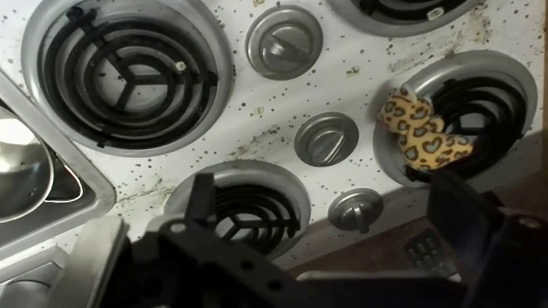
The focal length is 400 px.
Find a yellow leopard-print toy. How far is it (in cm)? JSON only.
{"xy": [421, 131], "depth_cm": 27.5}
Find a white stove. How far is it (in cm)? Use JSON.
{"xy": [370, 57], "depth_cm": 28.9}
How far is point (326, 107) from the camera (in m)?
0.31
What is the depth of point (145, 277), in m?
0.10
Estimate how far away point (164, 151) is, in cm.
30.2
